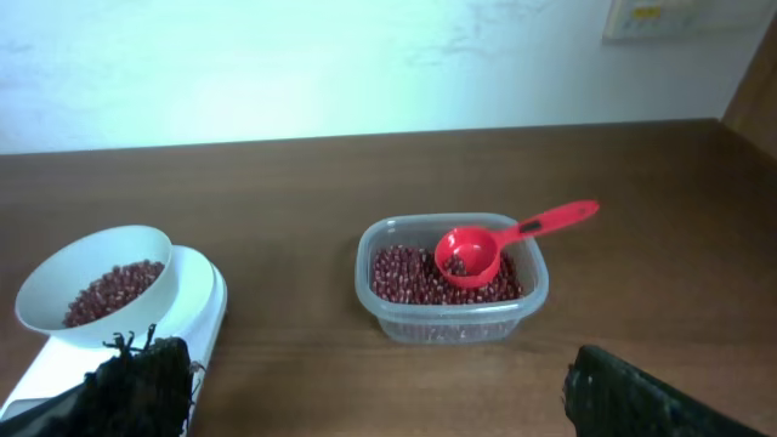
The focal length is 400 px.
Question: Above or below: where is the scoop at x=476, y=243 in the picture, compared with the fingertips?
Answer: In the picture, the scoop at x=476, y=243 is above the fingertips.

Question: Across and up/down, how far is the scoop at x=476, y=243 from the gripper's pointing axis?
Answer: The alignment correction needed for the scoop at x=476, y=243 in the end effector's frame is 8.7 cm to the right and 11.0 cm down.

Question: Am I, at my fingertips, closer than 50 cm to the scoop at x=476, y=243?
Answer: yes

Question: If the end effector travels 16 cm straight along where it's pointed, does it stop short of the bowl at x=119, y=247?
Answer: yes

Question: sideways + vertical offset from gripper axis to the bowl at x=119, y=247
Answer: In the end effector's frame, pointing the fingers straight at the bowl at x=119, y=247 calls for a shift of 26.6 cm to the left and 11.7 cm down.

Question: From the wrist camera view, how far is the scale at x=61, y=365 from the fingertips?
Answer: The scale at x=61, y=365 sits 38.6 cm from the gripper's fingertips.

